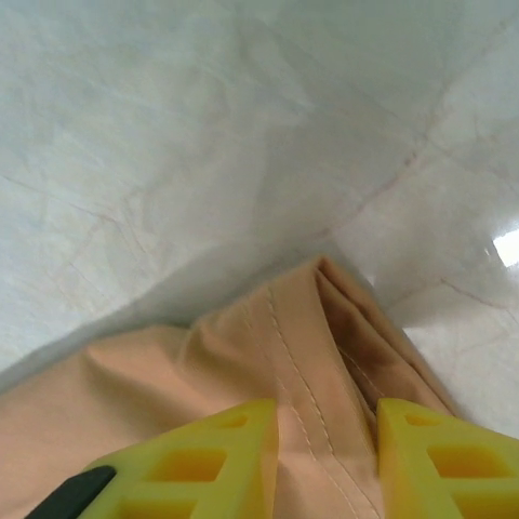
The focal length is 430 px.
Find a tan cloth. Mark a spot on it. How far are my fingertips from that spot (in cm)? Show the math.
Where the fingertips would meet: pixel (326, 421), depth ≈ 9.3 cm
Tan cloth: pixel (308, 343), depth ≈ 9.1 cm
Ahead = object depth - fingertip depth = 9.1 - 9.3 = -0.2 cm
Right of the fingertips ≈ -0.4 cm
Down from the fingertips ≈ -1.7 cm
Total distance = √(ahead² + right² + down²) = √((-0.2)² + (-0.4)² + (-1.7)²) = 1.8 cm
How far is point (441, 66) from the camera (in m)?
0.077
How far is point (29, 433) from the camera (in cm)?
12.5
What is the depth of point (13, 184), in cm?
9.8
